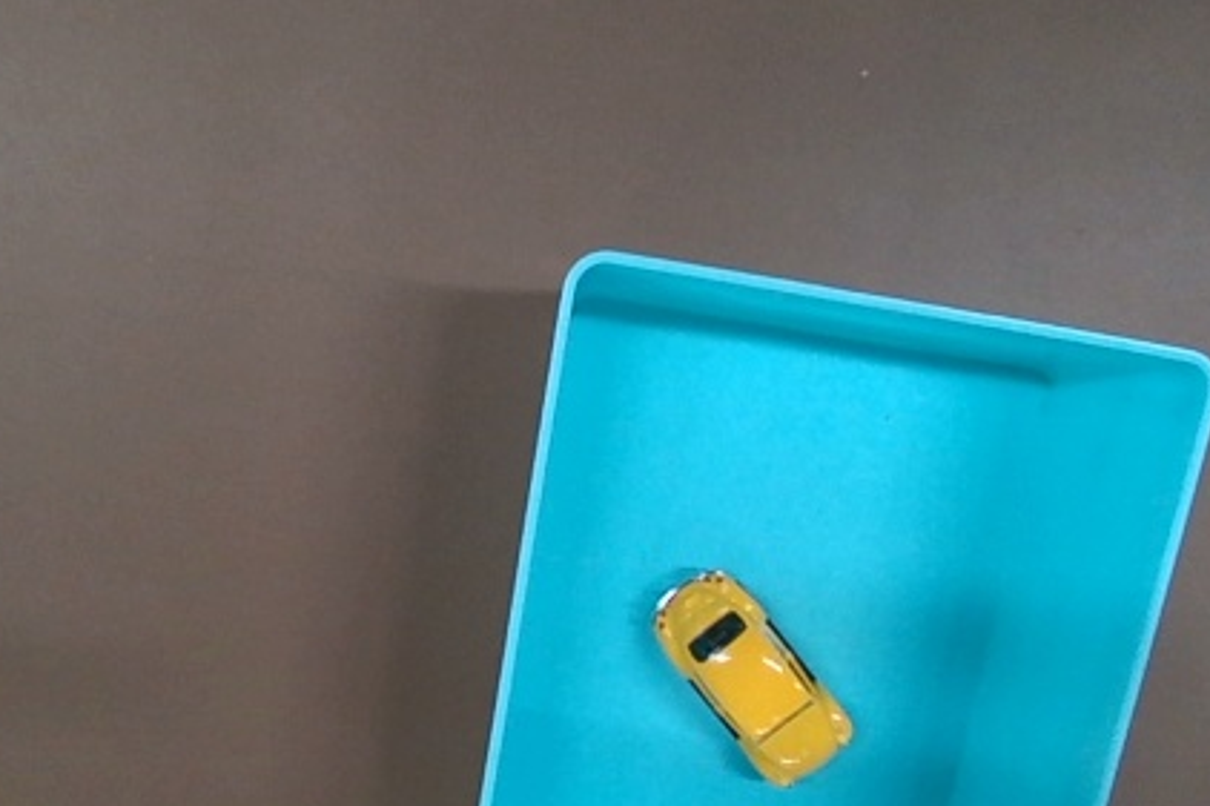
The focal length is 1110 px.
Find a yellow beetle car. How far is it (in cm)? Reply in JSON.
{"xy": [715, 629], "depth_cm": 47.3}
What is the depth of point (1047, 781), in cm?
44.4
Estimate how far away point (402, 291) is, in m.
0.478
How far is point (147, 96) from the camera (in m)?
0.461
